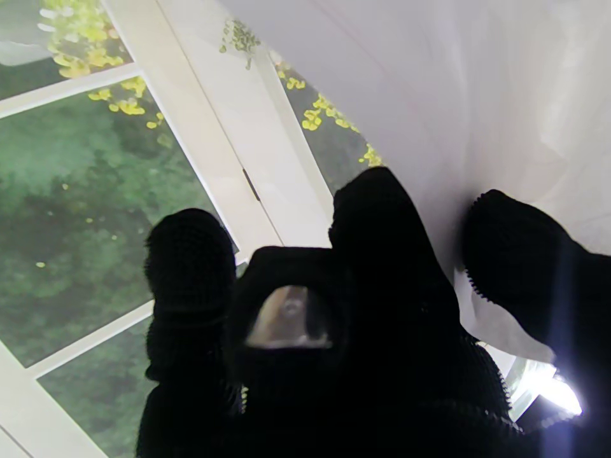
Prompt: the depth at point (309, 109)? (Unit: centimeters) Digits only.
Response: 42.8

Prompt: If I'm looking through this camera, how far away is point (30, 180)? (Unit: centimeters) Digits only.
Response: 33.4

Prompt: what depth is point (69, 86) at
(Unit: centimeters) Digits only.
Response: 33.3

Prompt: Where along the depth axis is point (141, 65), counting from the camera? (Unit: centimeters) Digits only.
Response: 35.3

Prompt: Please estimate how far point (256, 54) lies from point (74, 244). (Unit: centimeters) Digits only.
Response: 27.0

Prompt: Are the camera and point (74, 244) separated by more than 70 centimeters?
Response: No

